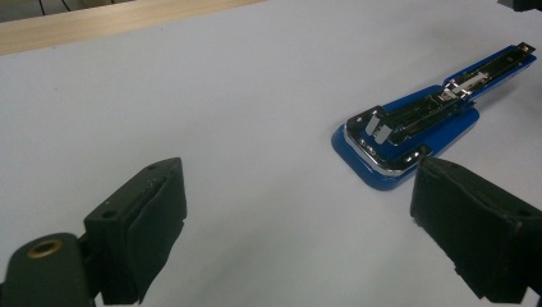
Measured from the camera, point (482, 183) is 7 centimeters away.
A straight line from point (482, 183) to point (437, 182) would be 1 centimeter long.
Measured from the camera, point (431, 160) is 9 centimeters away.
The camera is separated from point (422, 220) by 9 centimeters.
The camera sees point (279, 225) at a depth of 16 centimeters.
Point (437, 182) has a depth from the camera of 8 centimeters.
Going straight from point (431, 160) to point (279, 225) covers 10 centimeters.
